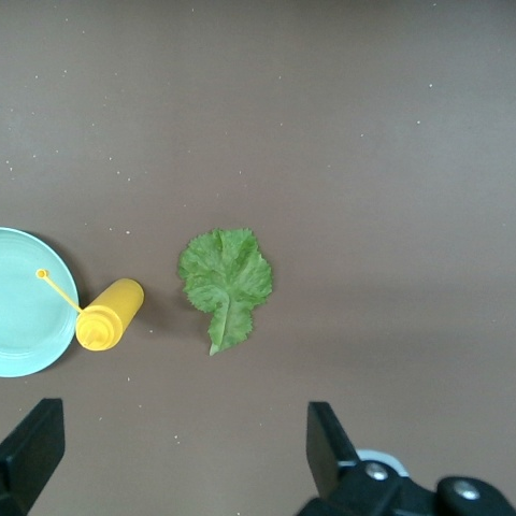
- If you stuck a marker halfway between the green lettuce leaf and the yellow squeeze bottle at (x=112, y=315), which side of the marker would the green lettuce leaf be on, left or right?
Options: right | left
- right
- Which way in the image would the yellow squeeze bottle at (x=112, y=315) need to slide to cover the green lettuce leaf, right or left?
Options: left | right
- right
